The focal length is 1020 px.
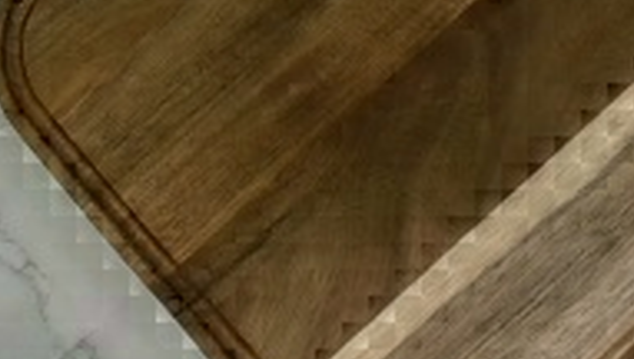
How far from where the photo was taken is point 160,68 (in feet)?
1.501

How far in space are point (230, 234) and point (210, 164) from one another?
0.032m

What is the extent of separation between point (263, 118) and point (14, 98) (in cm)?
11.3

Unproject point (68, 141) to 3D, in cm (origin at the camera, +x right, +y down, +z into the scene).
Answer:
(-10.8, -1.7, 46.1)

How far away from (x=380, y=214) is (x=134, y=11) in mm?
142

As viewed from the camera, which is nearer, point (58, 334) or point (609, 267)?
point (609, 267)

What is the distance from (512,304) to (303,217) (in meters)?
0.096

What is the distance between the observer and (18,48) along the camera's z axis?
0.475 m

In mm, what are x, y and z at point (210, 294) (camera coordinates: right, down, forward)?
(-44, 48, 442)

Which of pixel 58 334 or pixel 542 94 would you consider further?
pixel 58 334

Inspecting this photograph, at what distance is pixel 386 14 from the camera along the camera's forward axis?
0.446 meters

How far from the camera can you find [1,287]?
1.537ft

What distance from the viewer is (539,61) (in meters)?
0.434

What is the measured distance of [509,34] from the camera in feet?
1.435

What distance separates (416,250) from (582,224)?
0.071 m

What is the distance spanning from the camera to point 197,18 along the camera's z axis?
0.459 meters

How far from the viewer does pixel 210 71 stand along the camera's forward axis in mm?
455

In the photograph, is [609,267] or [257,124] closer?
[609,267]

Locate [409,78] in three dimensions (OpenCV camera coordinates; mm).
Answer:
(40, -44, 441)

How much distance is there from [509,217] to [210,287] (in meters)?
0.130

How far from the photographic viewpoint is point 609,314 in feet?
1.372
